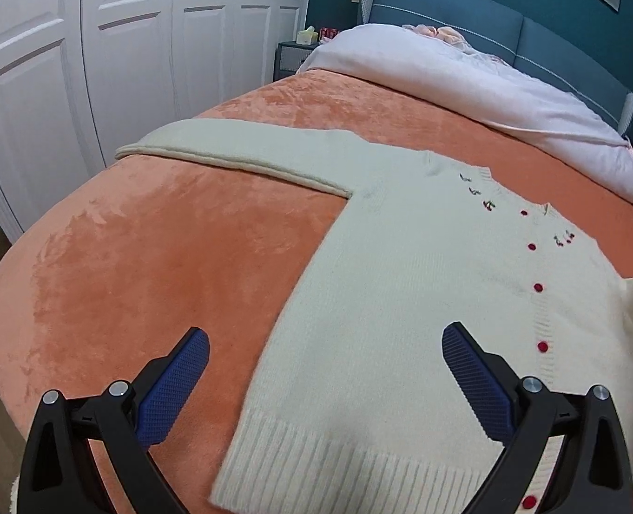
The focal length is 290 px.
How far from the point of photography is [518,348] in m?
0.201

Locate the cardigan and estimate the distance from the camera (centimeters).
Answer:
[418, 313], 21.8 centimeters

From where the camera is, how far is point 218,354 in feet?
0.617

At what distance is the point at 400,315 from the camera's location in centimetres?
21.4

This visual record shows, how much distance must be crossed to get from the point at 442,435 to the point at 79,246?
368 mm

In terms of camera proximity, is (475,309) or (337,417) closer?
(337,417)

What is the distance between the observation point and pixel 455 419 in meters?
0.160

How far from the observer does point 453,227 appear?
0.303m

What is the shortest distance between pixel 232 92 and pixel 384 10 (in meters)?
0.990

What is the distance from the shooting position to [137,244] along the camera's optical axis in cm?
23.8

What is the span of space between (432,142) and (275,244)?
0.423 meters

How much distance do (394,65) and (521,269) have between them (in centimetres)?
74.0

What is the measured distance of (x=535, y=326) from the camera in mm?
218

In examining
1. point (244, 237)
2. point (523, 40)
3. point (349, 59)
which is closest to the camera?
point (244, 237)

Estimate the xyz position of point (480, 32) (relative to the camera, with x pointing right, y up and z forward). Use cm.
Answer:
(89.1, 121.7, 99.1)

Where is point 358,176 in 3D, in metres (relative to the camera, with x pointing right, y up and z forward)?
(0.051, 0.100, 0.340)

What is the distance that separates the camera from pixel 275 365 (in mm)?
169

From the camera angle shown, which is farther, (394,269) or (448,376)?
(394,269)
